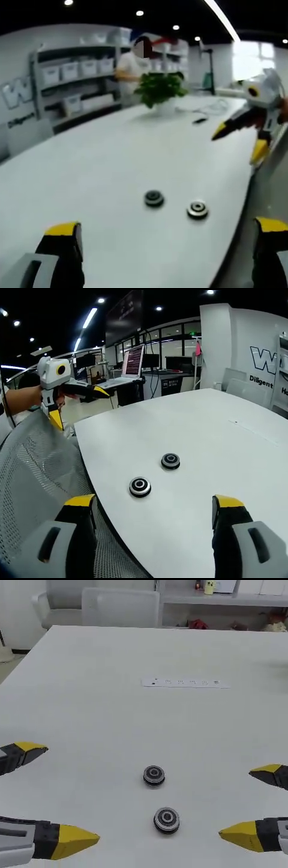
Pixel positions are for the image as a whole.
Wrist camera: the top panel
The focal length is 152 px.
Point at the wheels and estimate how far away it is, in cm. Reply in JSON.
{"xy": [154, 199], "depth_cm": 31.2}
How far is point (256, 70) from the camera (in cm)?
346.9
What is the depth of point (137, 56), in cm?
157.7
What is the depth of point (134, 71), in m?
1.597
